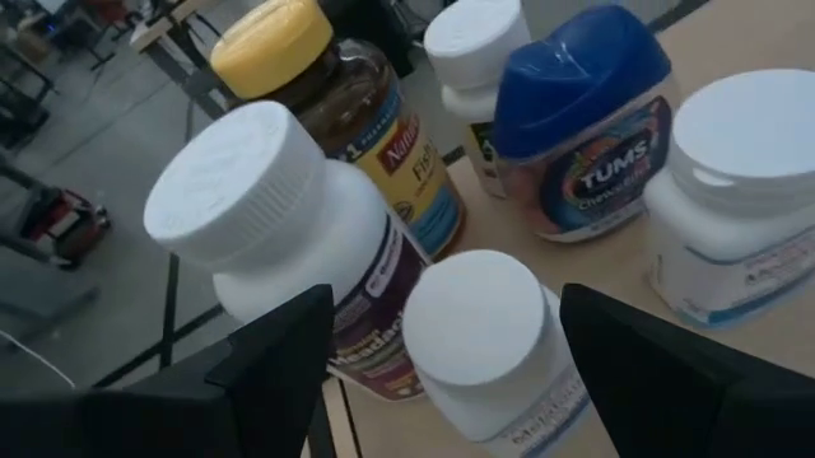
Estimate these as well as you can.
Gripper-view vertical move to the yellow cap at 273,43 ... Up
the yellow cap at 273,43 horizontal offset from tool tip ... 0.06m to the left
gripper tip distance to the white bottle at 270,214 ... 0.05m
